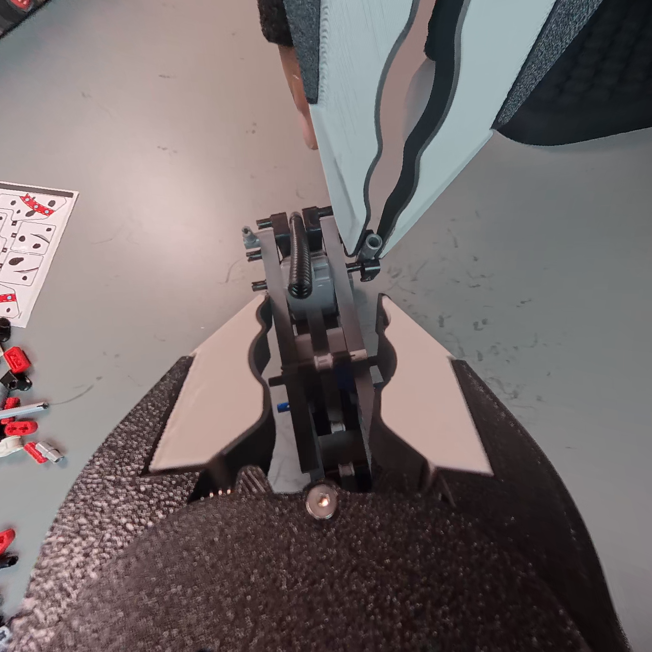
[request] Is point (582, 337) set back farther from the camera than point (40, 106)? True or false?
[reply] False
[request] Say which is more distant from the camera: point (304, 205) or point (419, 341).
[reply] Point (304, 205)
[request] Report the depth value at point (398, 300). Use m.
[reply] 0.183 metres
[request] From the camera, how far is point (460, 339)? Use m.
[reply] 0.176 metres
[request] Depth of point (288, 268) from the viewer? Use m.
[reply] 0.135 metres
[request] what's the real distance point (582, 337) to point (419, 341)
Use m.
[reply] 0.147 metres
